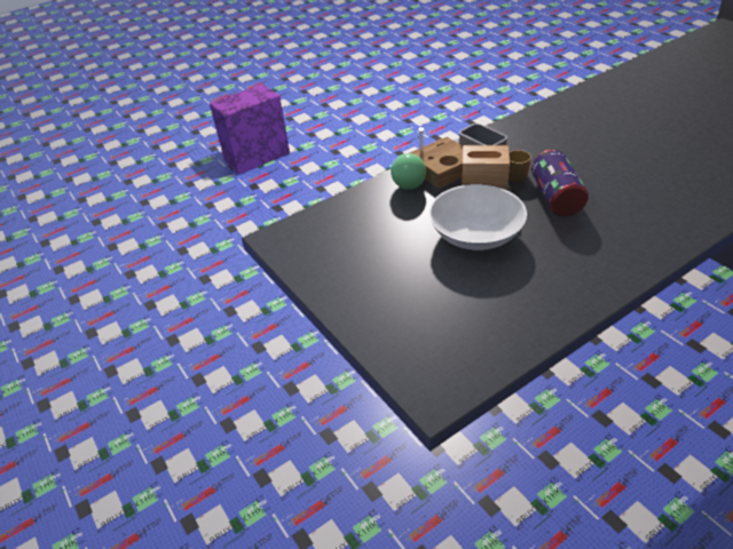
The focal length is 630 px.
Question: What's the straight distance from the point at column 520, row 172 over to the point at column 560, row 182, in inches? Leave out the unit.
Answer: 5

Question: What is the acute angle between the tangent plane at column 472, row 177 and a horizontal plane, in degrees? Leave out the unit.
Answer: 90

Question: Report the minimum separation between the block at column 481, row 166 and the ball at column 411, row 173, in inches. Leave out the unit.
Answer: 3

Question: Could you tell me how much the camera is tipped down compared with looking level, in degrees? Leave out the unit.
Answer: 42

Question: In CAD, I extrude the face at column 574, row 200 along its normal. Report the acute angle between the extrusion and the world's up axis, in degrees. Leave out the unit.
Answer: 90

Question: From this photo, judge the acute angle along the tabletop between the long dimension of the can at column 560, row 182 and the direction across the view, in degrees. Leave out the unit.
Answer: 84

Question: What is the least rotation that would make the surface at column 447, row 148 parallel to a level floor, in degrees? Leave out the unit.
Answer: 1

